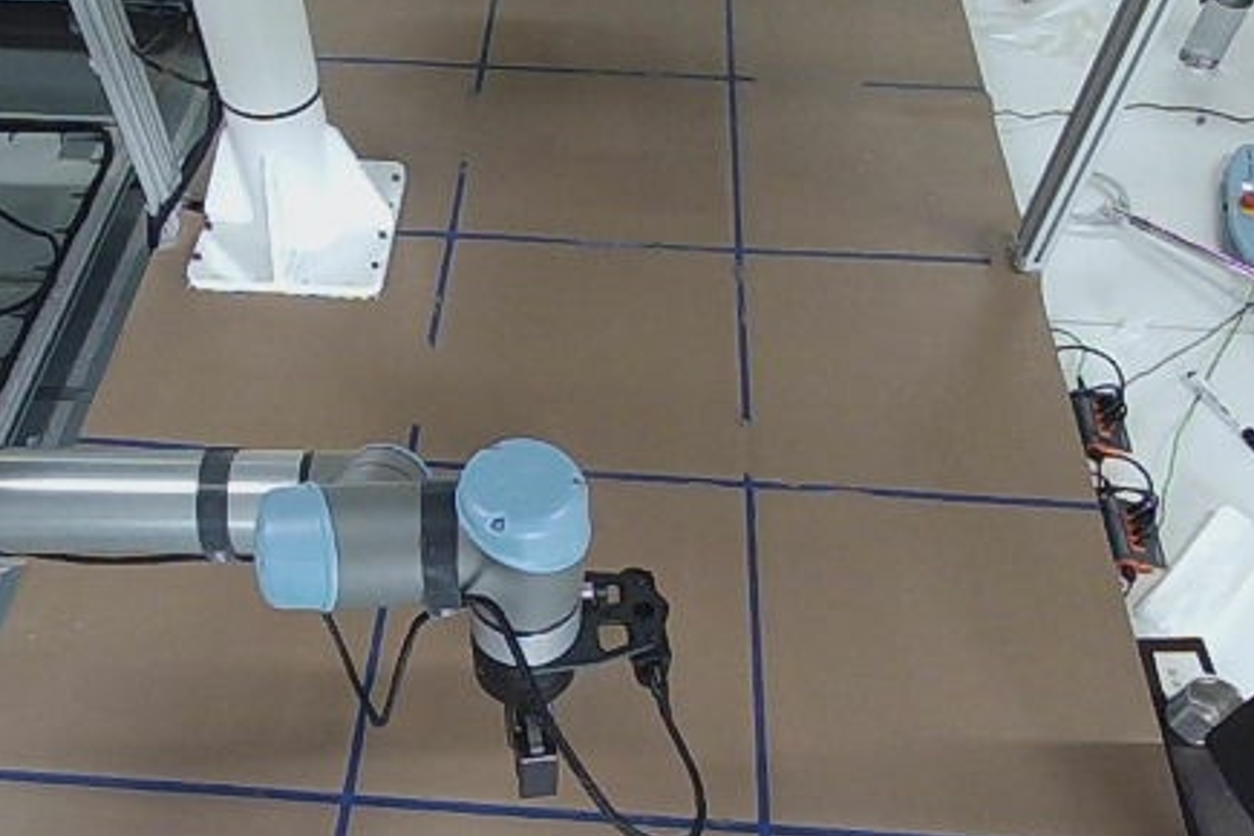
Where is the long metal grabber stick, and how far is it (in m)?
(1108, 200), 1.689 m
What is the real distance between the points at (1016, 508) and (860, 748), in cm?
36.5
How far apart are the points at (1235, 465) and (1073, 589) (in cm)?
42.3
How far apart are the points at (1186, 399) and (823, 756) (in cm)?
81.7
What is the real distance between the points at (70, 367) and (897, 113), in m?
1.859
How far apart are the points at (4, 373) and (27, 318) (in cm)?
16.2
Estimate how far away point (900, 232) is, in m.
1.496
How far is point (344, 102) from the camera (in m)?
1.654
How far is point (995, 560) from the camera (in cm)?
117.9
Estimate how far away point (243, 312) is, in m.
1.399
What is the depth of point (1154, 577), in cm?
127.2
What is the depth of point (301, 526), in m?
0.608
